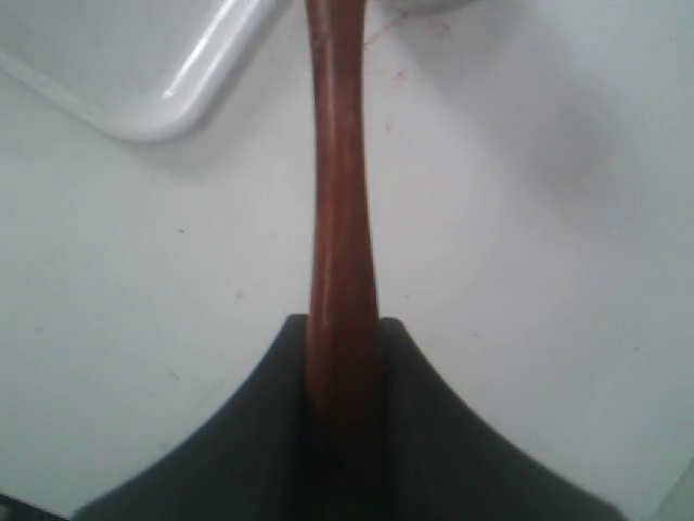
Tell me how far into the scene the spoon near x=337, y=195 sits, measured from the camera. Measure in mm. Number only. 99
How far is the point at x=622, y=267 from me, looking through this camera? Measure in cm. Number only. 37.2
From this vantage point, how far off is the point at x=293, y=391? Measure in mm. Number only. 99
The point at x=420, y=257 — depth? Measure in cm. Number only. 31.8
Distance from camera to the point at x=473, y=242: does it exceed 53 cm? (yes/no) no
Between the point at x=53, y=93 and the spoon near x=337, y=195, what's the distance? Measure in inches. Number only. 7.6
